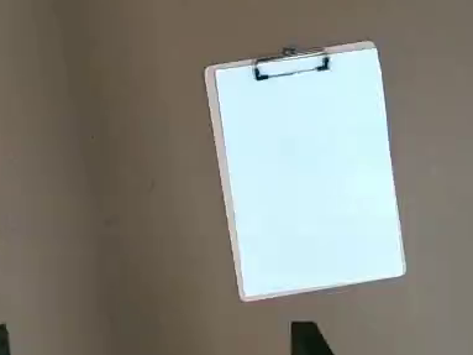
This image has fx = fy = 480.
Question: Can the hand, opened 10 centimetres, get around the clipboard? Return a boolean.
Answer: False

Question: Along the viewing direction, how far away is the clipboard, in cm? Tell me briefly.
Answer: That's 61.7 centimetres.

Question: How big is the clipboard along its longest side, in cm? Tell me briefly.
Answer: around 31.5 centimetres

